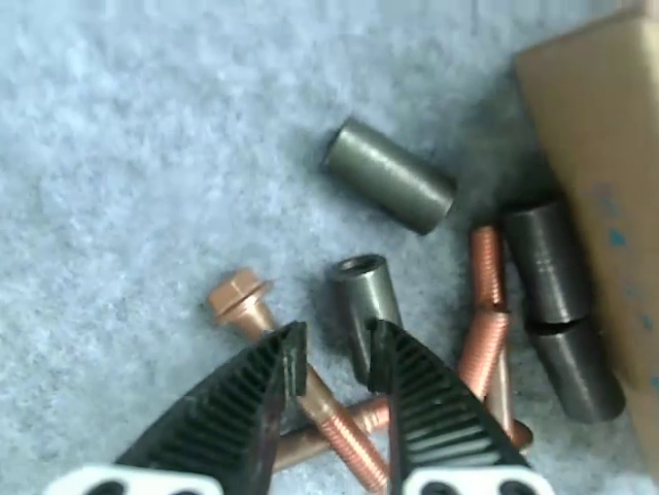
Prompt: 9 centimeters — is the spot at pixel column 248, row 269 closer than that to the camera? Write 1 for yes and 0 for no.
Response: 0

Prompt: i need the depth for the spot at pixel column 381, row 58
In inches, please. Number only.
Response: 4.9

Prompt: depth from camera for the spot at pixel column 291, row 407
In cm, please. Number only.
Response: 14.8

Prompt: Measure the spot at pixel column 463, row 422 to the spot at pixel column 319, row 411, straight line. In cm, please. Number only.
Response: 5.3

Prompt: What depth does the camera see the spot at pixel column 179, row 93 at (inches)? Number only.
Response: 4.9

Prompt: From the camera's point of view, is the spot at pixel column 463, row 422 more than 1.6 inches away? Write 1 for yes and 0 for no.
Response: 1

